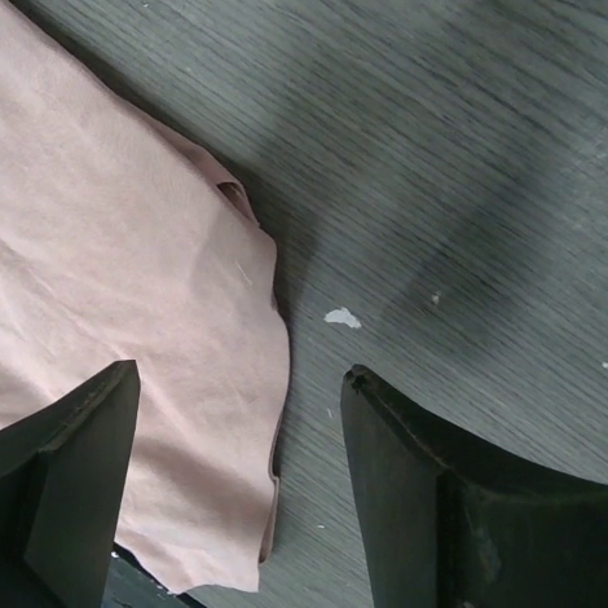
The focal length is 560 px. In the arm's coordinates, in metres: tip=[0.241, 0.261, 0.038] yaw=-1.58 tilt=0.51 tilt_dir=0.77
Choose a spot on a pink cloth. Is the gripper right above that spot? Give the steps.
Pink cloth: at (49, 251)
Where the gripper would land: (268, 323)
Offset right in the image ≈ -0.077 m
Offset up in the image ≈ 0.011 m
Image right, in the arm's axes = (cos(yaw), sin(yaw)) = (cos(-1.58), sin(-1.58)) = (-0.009, -1.000)
Image up, in the arm's axes = (-sin(yaw), cos(yaw)) = (1.000, -0.009)
Move = offset right · image right + offset up · image up = -0.077 · (-0.009, -1.000) + 0.011 · (1.000, -0.009) = (0.012, 0.077) m
Goal = tip + move = (0.241, 0.261) + (0.012, 0.077) = (0.253, 0.338) m
Distance to move = √(0.012² + 0.077²) = 0.078 m
Lined up (within 0.02 m)? 0.078 ≥ 0.02, so no
